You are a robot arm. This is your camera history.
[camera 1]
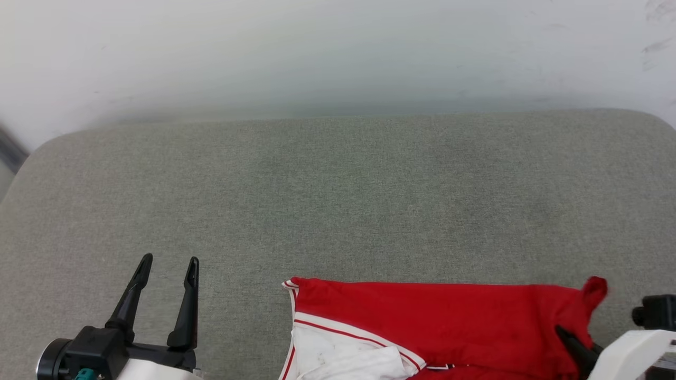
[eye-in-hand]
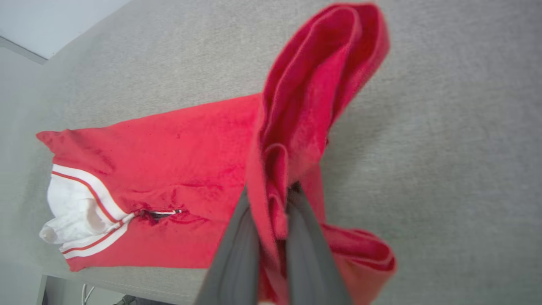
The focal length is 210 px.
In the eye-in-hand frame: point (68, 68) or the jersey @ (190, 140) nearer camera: the jersey @ (190, 140)
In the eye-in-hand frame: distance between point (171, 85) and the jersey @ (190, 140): 86 millimetres
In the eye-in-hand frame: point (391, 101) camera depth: 150 millimetres
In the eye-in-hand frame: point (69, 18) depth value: 641 millimetres
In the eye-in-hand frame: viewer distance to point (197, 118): 198 millimetres
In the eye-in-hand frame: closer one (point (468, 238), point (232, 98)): point (468, 238)
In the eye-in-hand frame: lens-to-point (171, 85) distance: 238 millimetres
